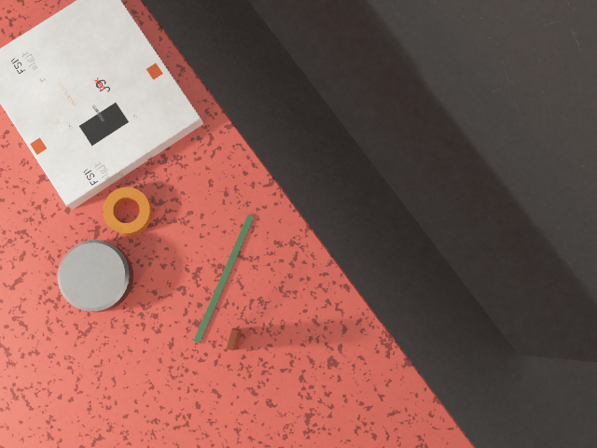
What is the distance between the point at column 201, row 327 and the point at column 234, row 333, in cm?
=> About 7.6 cm.
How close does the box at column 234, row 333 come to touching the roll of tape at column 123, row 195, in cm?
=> About 16.6 cm.
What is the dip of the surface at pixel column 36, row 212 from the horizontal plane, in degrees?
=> About 0 deg.
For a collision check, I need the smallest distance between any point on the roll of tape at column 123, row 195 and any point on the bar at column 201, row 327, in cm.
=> About 10.7 cm.
